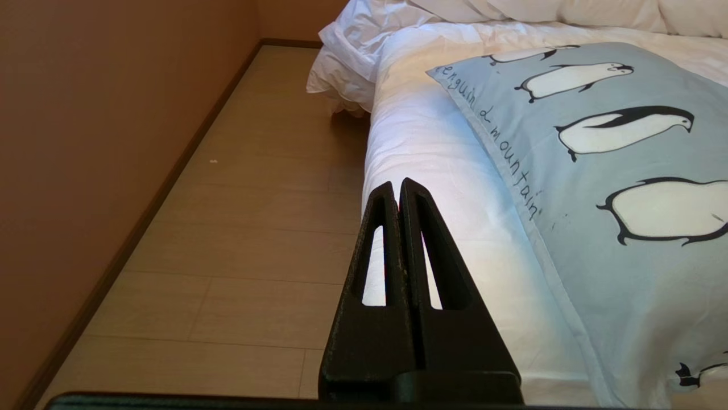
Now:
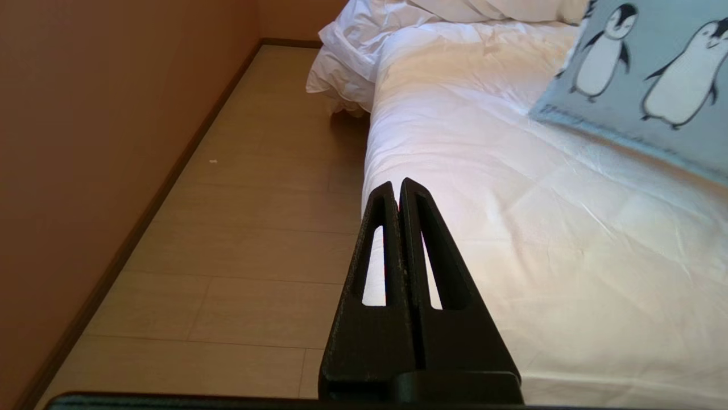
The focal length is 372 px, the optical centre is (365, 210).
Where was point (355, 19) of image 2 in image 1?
[355, 19]
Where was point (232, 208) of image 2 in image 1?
[232, 208]
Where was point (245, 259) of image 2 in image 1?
[245, 260]
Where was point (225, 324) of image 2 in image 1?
[225, 325]
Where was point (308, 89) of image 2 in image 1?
[308, 89]
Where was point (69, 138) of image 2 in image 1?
[70, 138]
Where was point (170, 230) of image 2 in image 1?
[170, 230]
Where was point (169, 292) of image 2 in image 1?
[169, 293]
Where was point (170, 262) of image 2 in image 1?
[171, 262]
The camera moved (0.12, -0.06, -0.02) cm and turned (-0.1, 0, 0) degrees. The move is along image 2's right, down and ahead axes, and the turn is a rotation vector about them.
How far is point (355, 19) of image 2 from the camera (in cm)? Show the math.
Same point in image 1: (355, 19)
Lens distortion: small
With the camera's turn undone = (355, 19) rotated by (0.1, 0, 0) degrees = (355, 18)
Shift in y = 18 - 19 = -1 px, too small to triangulate
Depth by eye ≈ 102.3 cm
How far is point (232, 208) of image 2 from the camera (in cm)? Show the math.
Same point in image 1: (232, 208)
Lens distortion: small
With the camera's turn undone = (232, 208) rotated by (0.1, 0, 0) degrees = (232, 207)
Shift in y = 207 - 208 = -1 px, too small to triangulate
Depth by eye ≈ 128.5 cm
